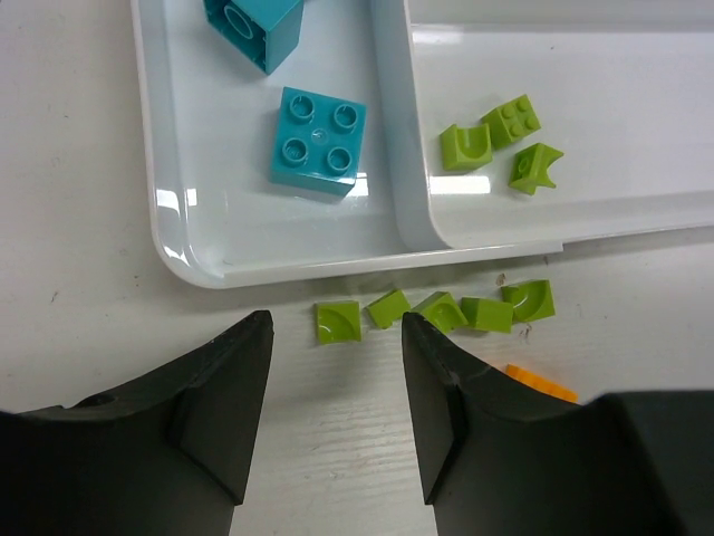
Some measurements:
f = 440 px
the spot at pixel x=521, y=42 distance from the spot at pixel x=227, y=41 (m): 0.128
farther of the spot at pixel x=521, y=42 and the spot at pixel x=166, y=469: spot at pixel x=521, y=42
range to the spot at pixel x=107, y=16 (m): 0.165
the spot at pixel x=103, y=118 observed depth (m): 0.164
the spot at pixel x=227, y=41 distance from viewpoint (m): 0.171
